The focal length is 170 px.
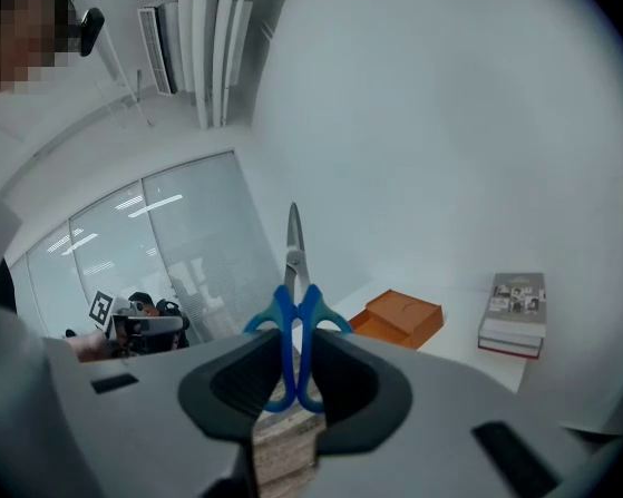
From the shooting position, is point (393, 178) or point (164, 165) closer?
point (393, 178)

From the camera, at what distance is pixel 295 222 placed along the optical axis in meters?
0.140

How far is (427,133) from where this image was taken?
0.431 metres

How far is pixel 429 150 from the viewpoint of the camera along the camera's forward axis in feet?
1.494

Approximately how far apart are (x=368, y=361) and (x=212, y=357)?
0.070 metres

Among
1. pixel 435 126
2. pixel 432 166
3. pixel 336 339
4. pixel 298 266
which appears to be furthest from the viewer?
pixel 432 166

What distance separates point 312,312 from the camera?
10.5 cm

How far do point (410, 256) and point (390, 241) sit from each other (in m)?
0.119

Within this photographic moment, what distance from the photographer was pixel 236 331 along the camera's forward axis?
4.995 ft

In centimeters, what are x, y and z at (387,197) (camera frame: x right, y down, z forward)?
(33.2, -22.2, 69.0)

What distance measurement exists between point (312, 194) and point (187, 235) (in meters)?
1.237

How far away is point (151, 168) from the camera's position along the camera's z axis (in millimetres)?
1192

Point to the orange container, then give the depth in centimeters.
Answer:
(398,316), 49.3 centimeters

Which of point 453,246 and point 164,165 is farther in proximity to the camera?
point 164,165

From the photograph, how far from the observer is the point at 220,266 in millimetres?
1483

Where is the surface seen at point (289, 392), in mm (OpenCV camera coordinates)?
(-13, 97, 92)

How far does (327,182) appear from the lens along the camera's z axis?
985mm

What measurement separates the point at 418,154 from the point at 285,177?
114.1 cm
